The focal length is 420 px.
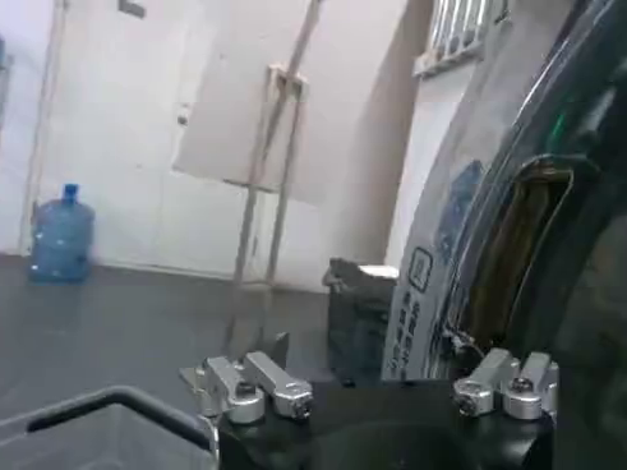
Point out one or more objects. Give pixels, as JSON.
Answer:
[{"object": "recessed handle pocket", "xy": [520, 249]}]

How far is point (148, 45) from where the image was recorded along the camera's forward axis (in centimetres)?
225.9

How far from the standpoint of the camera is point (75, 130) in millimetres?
2252

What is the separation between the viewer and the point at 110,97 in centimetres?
226.3

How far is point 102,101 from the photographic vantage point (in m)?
2.26

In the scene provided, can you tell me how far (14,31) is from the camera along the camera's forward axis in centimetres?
208.9

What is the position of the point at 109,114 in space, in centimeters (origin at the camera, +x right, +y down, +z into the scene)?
(-106.3, -63.0, 227.6)

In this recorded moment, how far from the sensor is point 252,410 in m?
0.13

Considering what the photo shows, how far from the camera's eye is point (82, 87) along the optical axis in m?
2.22

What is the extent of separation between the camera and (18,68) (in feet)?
6.97
